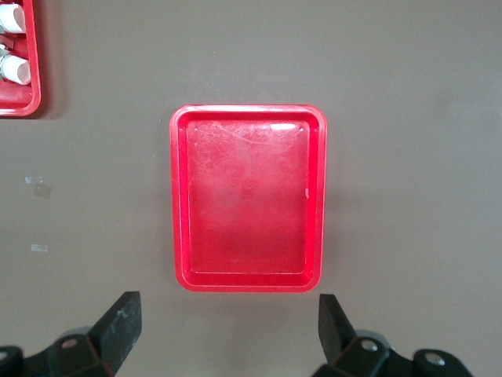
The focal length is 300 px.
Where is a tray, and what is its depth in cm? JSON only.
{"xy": [248, 162], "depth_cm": 54.5}
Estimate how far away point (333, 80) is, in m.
0.521
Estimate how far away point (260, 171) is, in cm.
54.7
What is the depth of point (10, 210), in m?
0.567
